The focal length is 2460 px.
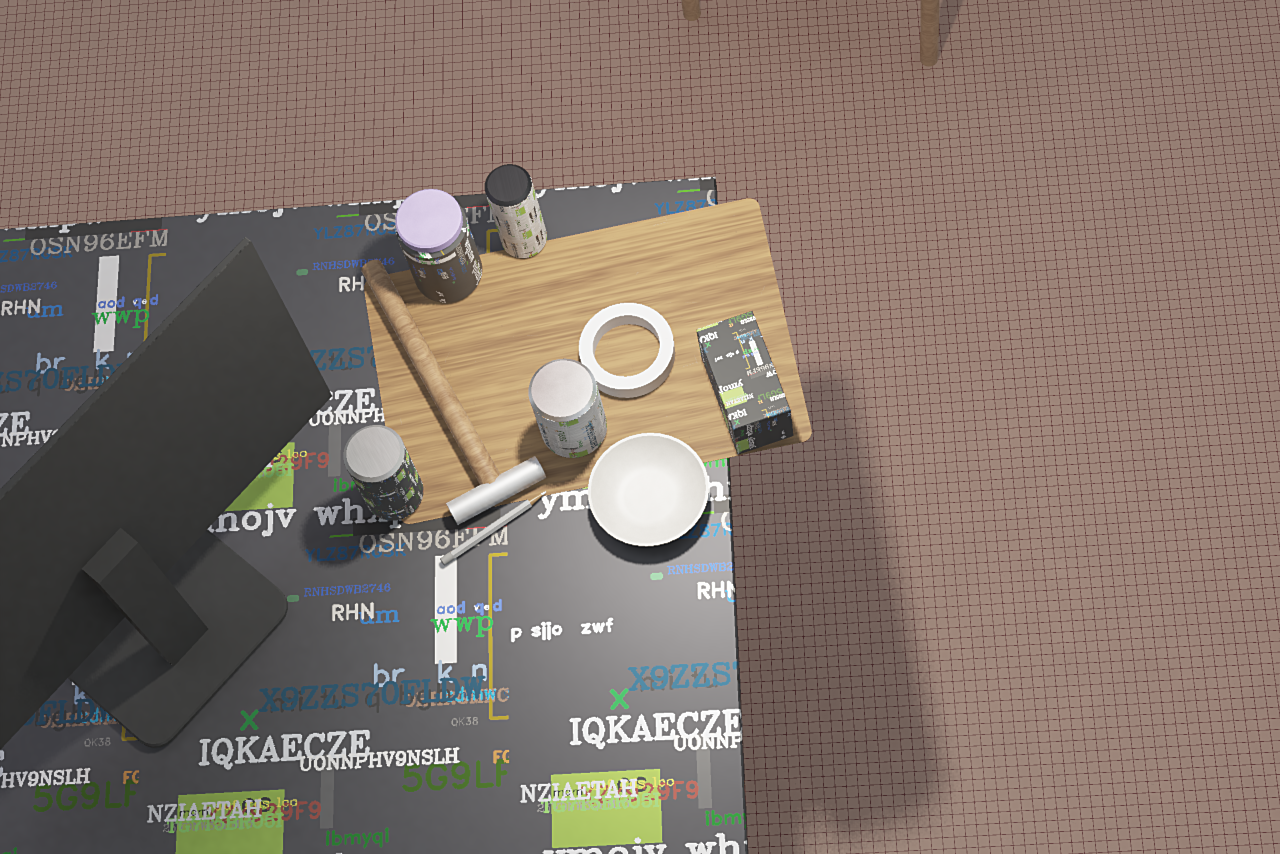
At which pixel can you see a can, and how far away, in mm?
(568, 408), 2624 mm

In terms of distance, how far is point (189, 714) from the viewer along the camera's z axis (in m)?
2.64

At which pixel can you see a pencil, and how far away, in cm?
[489,529], 268.8 cm

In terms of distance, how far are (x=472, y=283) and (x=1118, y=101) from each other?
53.18 inches

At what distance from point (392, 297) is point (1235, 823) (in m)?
1.36

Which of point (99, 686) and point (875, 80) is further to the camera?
point (875, 80)

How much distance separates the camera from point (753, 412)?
2.64 metres

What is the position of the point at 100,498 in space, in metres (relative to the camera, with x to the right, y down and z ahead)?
(-0.520, 0.069, 2.372)

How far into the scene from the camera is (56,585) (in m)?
2.40

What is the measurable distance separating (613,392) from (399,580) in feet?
1.03

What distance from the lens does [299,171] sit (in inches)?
150.55

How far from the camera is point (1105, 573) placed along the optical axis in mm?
3441

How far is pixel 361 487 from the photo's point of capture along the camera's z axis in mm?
2631

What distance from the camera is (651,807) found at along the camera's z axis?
8.394ft

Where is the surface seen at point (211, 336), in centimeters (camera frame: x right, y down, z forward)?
(-41.0, -8.7, 235.6)

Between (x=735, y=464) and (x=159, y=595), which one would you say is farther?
(x=735, y=464)

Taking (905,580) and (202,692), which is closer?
(202,692)

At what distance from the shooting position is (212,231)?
2.88 meters

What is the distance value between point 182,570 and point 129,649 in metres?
0.10
